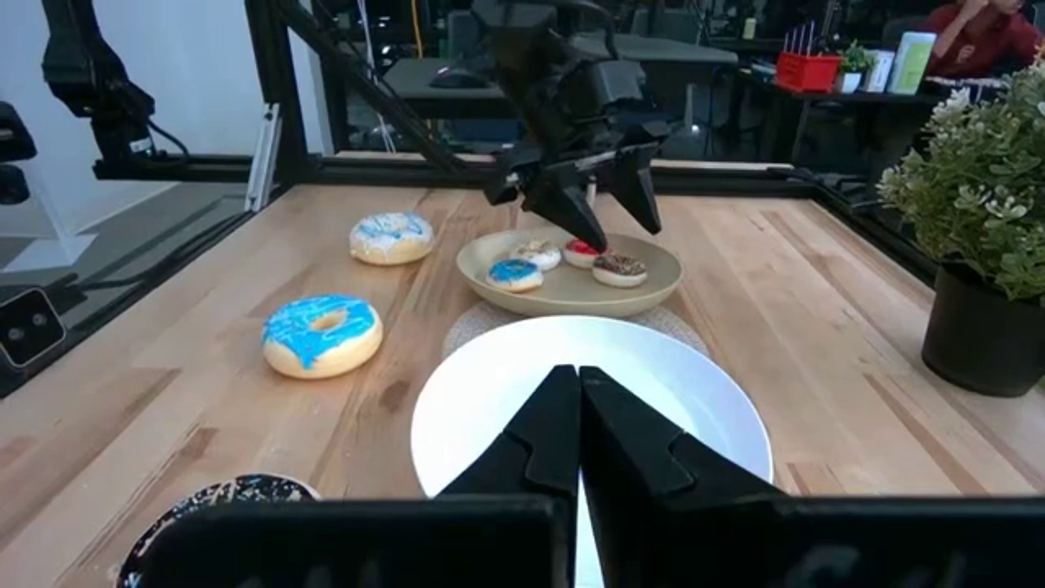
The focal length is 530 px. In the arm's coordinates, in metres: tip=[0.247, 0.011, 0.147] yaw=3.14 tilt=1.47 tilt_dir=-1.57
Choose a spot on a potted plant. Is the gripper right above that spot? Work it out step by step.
Potted plant: pixel (967, 188)
Spot straight below the gripper: below the picture
Gap right in the picture: about 0.248 m
Gap up in the picture: about 0.219 m
Picture right, in the arm's axes = (cos(yaw), sin(yaw)) = (cos(3.14), sin(3.14)) = (-1.000, 0.002)
Picture up, in the arm's axes = (-sin(yaw), cos(yaw)) = (-0.002, -1.000)
Move = gap right * picture right + gap up * picture up = 0.248 * (-1.000, 0.002) + 0.219 * (-0.002, -1.000) = (-0.248, -0.219) m
New position = tip + move = (0.247, 0.011) + (-0.248, -0.219) = (-0.001, -0.208) m
Distance to move = sqrt((-0.248)^2 + (-0.219)^2) = 0.331 m
Lined up (within 0.02 m)? 0.331 >= 0.02, so no
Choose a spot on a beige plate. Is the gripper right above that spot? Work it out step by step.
Beige plate: pixel (575, 288)
Spot straight below the gripper: below the picture
Gap right in the picture: about 0.027 m
Gap up in the picture: about 0.336 m
Picture right, in the arm's axes = (cos(yaw), sin(yaw)) = (cos(3.14), sin(3.14)) = (-1.000, 0.002)
Picture up, in the arm's axes = (-sin(yaw), cos(yaw)) = (-0.002, -1.000)
Move = gap right * picture right + gap up * picture up = 0.027 * (-1.000, 0.002) + 0.336 * (-0.002, -1.000) = (-0.028, -0.336) m
New position = tip + move = (0.247, 0.011) + (-0.028, -0.336) = (0.219, -0.325) m
Distance to move = sqrt((-0.028)^2 + (-0.336)^2) = 0.337 m
Lined up (within 0.02 m)? 0.337 >= 0.02, so no
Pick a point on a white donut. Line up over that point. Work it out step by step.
White donut: pixel (389, 239)
Spot straight below the gripper: below the picture
Gap right in the picture: about -0.150 m
Gap up in the picture: about 0.399 m
Picture right, in the arm's axes = (cos(yaw), sin(yaw)) = (cos(3.14), sin(3.14)) = (-1.000, 0.002)
Picture up, in the arm's axes = (-sin(yaw), cos(yaw)) = (-0.002, -1.000)
Move = gap right * picture right + gap up * picture up = -0.150 * (-1.000, 0.002) + 0.399 * (-0.002, -1.000) = (0.149, -0.399) m
New position = tip + move = (0.247, 0.011) + (0.149, -0.399) = (0.396, -0.388) m
Distance to move = sqrt(0.149^2 + (-0.399)^2) = 0.426 m
Lined up to begin with (within 0.02 m)? 0.426 >= 0.02, so no
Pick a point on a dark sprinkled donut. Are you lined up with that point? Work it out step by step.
Dark sprinkled donut: pixel (255, 487)
Spot straight below the gripper: below the picture
Gap right in the picture: about -0.140 m
Gap up in the picture: about 0.092 m
Picture right, in the arm's axes = (cos(yaw), sin(yaw)) = (cos(3.14), sin(3.14)) = (-1.000, 0.002)
Picture up, in the arm's axes = (-sin(yaw), cos(yaw)) = (-0.002, -1.000)
Move = gap right * picture right + gap up * picture up = -0.140 * (-1.000, 0.002) + 0.092 * (-0.002, -1.000) = (0.140, -0.092) m
New position = tip + move = (0.247, 0.011) + (0.140, -0.092) = (0.387, -0.081) m
Distance to move = sqrt(0.140^2 + (-0.092)^2) = 0.168 m
Lined up (within 0.02 m)? 0.168 >= 0.02, so no
